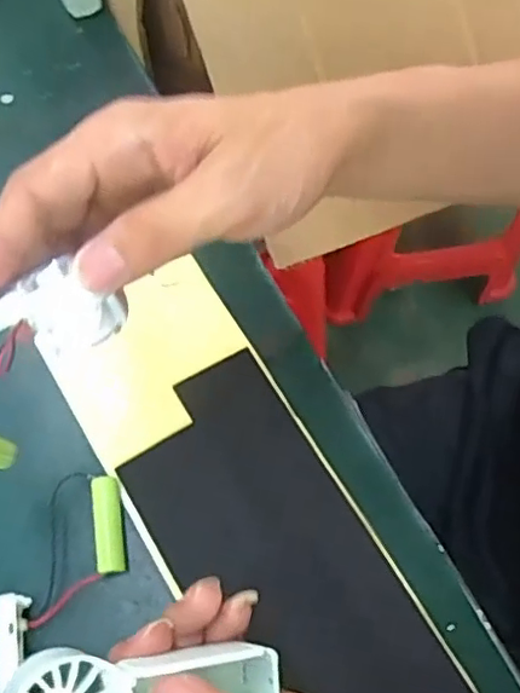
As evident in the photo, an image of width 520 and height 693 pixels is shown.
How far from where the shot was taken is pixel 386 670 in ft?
1.185

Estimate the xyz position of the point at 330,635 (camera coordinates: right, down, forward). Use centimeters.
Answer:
(3.9, 15.9, 37.2)

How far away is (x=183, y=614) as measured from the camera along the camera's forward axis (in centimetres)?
26.0

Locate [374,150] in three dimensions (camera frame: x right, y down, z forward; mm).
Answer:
(50, -85, 303)

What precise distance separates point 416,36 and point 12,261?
0.322 meters

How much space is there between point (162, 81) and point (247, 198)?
0.307 meters

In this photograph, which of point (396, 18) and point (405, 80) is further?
point (396, 18)

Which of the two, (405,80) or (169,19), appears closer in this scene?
(405,80)

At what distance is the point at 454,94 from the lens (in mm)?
315

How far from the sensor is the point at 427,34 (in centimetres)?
45.8

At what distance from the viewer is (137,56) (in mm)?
497

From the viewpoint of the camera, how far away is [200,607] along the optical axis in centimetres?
26.1

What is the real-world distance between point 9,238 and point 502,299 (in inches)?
47.67

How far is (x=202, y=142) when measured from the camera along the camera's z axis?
256 mm

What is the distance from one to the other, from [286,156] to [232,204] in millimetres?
28

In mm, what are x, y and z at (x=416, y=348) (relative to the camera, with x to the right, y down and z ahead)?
(298, 7, 1301)

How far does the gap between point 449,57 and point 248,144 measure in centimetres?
28.0

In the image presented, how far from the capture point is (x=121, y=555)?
357mm

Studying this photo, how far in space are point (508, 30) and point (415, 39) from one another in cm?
6.4

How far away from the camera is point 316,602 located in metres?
0.383
